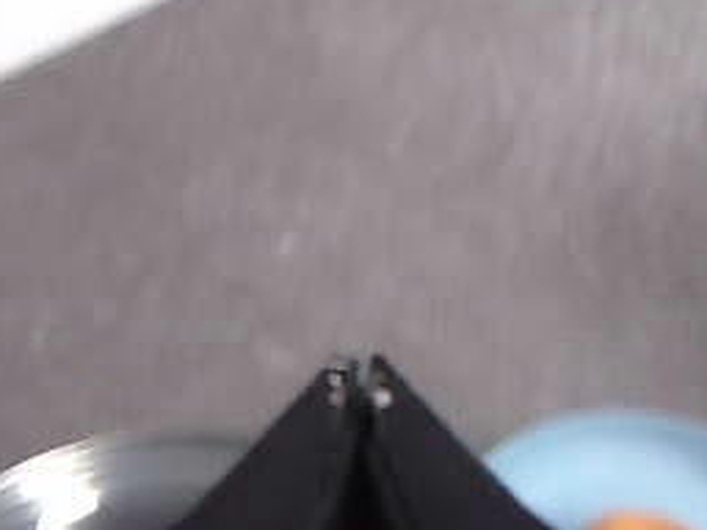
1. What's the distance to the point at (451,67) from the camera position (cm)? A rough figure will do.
90 cm
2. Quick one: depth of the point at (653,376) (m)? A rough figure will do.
0.70 m
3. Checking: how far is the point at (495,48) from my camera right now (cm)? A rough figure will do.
92 cm
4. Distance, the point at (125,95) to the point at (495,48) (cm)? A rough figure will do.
27 cm
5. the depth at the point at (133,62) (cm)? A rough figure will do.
91 cm
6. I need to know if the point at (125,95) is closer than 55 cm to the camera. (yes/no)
no
